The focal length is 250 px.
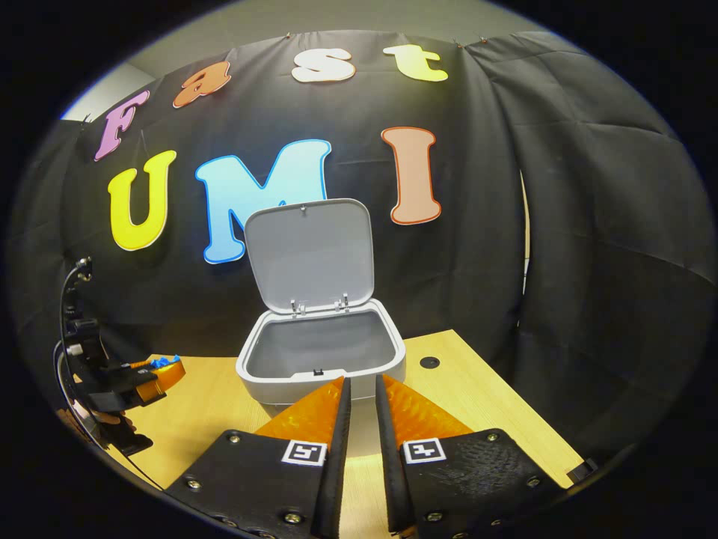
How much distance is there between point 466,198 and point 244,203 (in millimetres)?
587

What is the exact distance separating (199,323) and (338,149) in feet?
2.173

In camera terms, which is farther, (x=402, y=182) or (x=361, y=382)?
(x=402, y=182)

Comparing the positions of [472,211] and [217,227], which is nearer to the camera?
[217,227]

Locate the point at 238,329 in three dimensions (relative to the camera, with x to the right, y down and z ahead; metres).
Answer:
(-0.342, 0.192, 0.596)

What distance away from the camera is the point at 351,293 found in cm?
39.1

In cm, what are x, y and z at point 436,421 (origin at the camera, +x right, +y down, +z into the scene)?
(3.4, 7.6, 8.0)

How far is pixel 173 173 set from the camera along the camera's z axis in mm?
442

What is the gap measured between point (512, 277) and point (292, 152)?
0.720 meters

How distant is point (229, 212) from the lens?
494 millimetres

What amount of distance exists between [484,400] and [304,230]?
52.6 cm

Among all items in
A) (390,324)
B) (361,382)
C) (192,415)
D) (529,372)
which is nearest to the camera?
(361,382)

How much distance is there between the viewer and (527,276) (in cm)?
58.1

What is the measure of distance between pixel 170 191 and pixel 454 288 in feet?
2.916

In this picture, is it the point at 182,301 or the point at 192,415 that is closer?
the point at 192,415

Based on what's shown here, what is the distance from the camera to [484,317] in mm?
679

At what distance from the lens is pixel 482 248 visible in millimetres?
636

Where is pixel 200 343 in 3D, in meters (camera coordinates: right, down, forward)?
(-0.502, 0.261, 0.594)

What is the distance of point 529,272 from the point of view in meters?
0.567

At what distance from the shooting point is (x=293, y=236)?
1.110ft

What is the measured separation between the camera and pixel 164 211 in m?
0.455

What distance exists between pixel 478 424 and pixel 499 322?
431mm

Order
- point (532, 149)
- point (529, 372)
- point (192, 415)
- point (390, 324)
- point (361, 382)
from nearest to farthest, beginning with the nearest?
point (361, 382)
point (390, 324)
point (192, 415)
point (532, 149)
point (529, 372)
